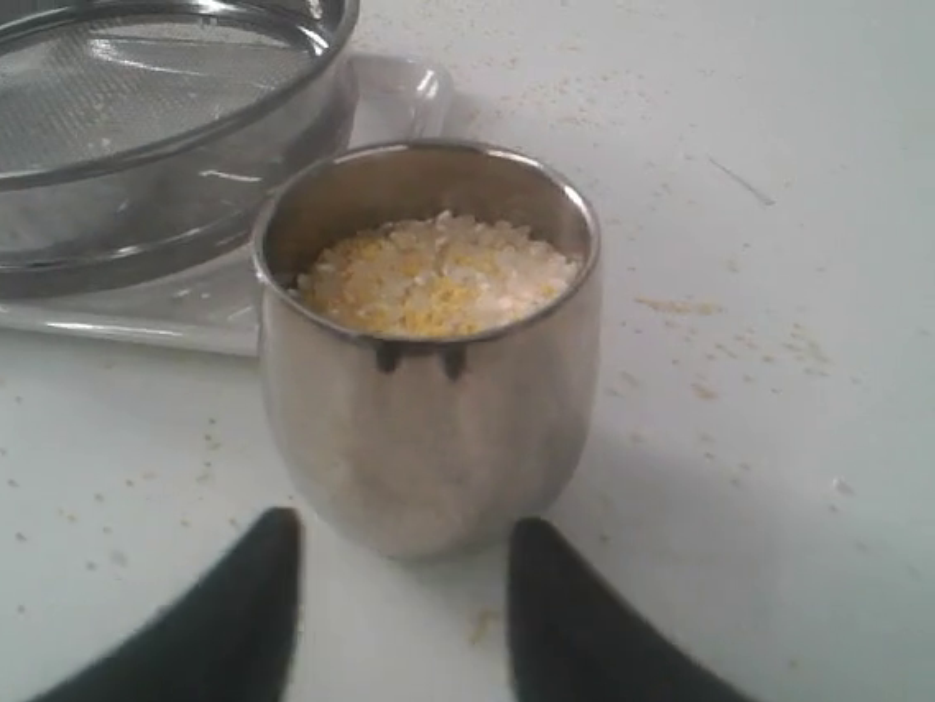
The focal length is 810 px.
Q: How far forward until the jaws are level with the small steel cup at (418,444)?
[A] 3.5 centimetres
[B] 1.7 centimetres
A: [A]
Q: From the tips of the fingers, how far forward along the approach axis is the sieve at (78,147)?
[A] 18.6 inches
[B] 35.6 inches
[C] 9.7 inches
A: [C]
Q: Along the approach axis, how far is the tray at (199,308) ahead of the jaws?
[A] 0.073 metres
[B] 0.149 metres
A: [B]
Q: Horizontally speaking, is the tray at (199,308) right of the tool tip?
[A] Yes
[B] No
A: [B]
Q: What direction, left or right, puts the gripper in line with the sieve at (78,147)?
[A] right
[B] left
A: [B]
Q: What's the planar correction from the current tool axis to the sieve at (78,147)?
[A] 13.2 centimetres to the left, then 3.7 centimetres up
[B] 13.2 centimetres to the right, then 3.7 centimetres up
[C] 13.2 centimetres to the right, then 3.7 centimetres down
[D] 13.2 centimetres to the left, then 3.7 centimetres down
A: [A]
